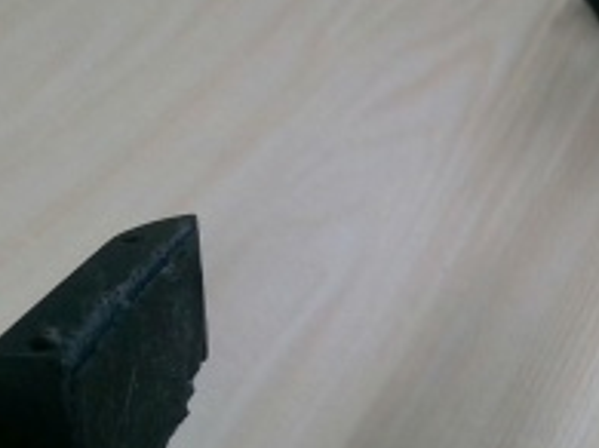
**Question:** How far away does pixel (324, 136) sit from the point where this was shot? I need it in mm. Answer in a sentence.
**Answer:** The range from the camera to pixel (324, 136) is 245 mm.

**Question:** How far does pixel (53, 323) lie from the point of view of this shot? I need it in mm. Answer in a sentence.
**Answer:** Seen from the camera, pixel (53, 323) lies at a depth of 71 mm.

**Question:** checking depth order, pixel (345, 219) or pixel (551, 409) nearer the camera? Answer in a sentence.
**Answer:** From the camera's viewpoint, the closer of pixel (345, 219) and pixel (551, 409) is pixel (551, 409).

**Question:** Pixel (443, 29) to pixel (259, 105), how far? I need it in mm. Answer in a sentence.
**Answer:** Measured point to point, pixel (443, 29) and pixel (259, 105) are 86 mm apart.

